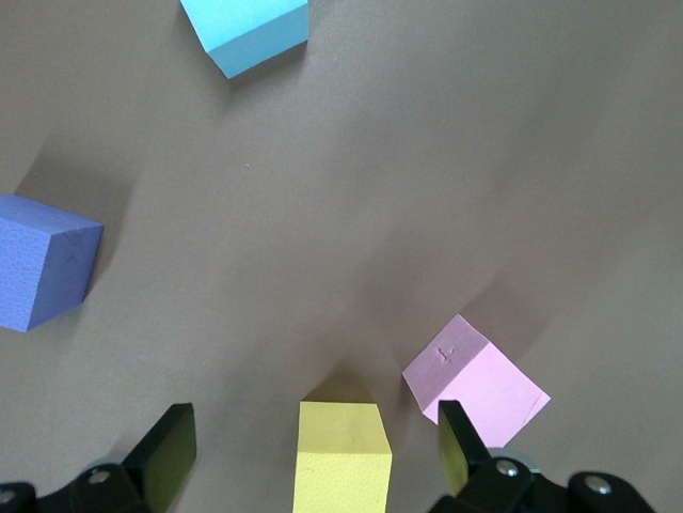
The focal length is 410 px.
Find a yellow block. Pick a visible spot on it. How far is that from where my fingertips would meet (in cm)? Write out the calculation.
Where the fingertips would meet: pixel (316, 408), depth: about 16.4 cm
Yellow block: pixel (344, 455), depth: about 26.0 cm
Ahead = object depth - fingertip depth = 26.0 - 16.4 = 9.6 cm
Right of the fingertips: about 1.1 cm
Down from the fingertips: about 6.5 cm
Distance = sqrt(ahead^2 + right^2 + down^2) = sqrt(9.6^2 + 1.1^2 + 6.5^2) = 11.6 cm
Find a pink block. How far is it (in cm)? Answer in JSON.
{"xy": [477, 382], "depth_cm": 26.2}
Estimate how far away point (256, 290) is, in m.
0.298
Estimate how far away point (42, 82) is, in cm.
26.2
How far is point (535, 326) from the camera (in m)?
0.321
